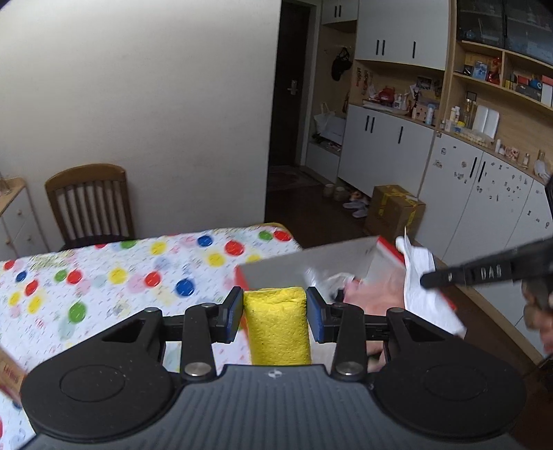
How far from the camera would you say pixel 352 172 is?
2307 mm

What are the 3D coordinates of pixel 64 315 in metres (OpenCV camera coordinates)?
(-0.377, 0.153, 0.333)

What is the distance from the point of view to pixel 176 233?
4.204 ft

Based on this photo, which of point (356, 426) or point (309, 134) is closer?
point (356, 426)

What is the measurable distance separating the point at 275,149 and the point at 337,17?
5.589 ft

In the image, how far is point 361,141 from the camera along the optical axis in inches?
83.18

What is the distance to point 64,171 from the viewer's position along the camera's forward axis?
82.5 centimetres

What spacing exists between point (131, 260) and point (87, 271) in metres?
0.105

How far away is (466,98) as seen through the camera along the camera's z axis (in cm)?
133.8

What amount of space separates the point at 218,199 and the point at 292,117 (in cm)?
196.5

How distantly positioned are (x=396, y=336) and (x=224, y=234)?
0.538m

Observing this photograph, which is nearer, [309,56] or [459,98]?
[459,98]

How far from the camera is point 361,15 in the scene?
161.9 cm

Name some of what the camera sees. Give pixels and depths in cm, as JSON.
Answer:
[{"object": "yellow sponge cloth", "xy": [278, 325], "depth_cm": 12.2}, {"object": "tabletop", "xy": [121, 277], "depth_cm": 43.9}]

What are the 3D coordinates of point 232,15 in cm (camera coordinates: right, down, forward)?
(-17.9, -93.2, 82.5)

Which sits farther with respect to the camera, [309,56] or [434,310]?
[309,56]

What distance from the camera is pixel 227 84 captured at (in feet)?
3.299

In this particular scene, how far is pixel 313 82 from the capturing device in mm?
2498
